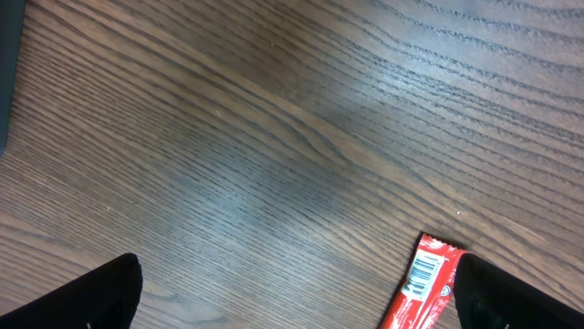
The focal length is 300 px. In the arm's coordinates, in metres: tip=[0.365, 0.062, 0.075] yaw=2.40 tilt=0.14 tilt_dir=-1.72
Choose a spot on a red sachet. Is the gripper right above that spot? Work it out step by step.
Red sachet: pixel (424, 293)
Spot straight below the gripper: (302, 176)
Error right in the image ≈ 0.081 m
Error up in the image ≈ -0.079 m
Image right, in the arm's axes = (cos(yaw), sin(yaw)) = (cos(2.40), sin(2.40)) = (-0.737, 0.675)
Image up, in the arm's axes = (-sin(yaw), cos(yaw)) = (-0.675, -0.737)
Move = error right × image right + error up × image up = 0.081 × (-0.737, 0.675) + (-0.079) × (-0.675, -0.737) = (-0.006, 0.113) m
New position = tip + move = (0.365, 0.062) + (-0.006, 0.113) = (0.359, 0.175) m
Distance to move = √((-0.006)² + 0.113²) = 0.113 m
Lined up (within 0.02 m)? 0.113 ≥ 0.02, so no
